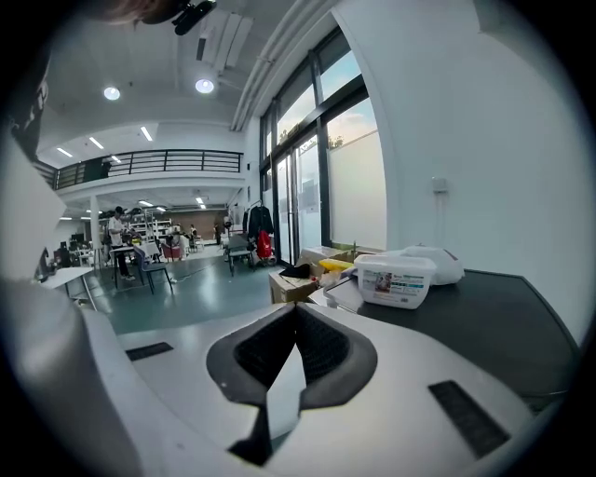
> Estimate depth: the spot at pixel [185, 134]. Round it.
It's 3.7 m away.
> Measured from the camera, is the spot at pixel [292, 242] farther than the spot at pixel [315, 211]?
Yes.
> Say the depth of the spot at pixel [229, 242]. Round it.
It's about 2.9 m away.
> distance from camera to the spot at pixel [209, 227]? Round it.
About 6.6 m.
> How far is it from the spot at pixel [185, 134] over to the spot at pixel [249, 273]? Round it.
Approximately 5.4 m.
> Distance between the spot at pixel [292, 242] and the spot at pixel [315, 211] please
Round it.
Somewhere around 0.9 m.
> the spot at pixel [249, 273] vs the spot at pixel [191, 288], which is further away
The spot at pixel [249, 273] lies farther out.
